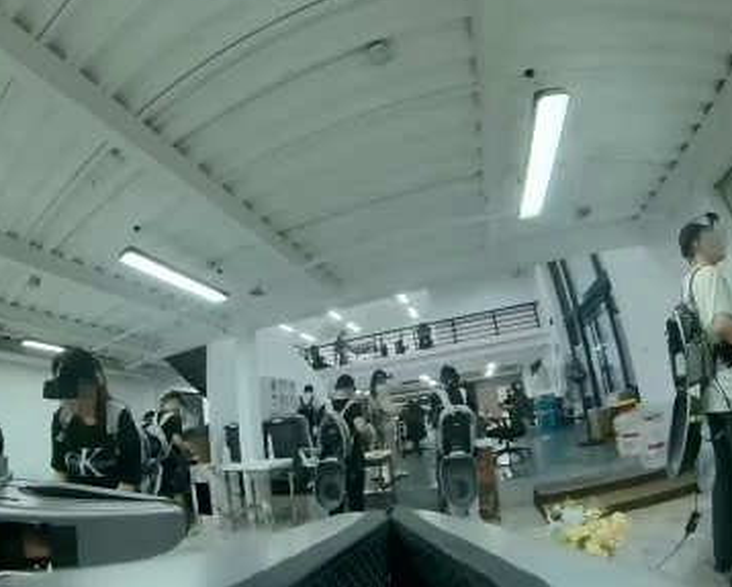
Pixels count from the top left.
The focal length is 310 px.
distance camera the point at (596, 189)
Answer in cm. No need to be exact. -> roughly 249 cm
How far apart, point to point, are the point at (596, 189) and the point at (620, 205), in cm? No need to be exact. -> roughly 56 cm
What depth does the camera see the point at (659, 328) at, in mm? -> roughly 2803 mm
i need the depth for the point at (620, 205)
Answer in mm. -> roughly 2705 mm
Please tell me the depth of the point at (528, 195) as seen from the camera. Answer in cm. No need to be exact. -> roughly 211 cm
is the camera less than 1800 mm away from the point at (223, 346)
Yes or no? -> no
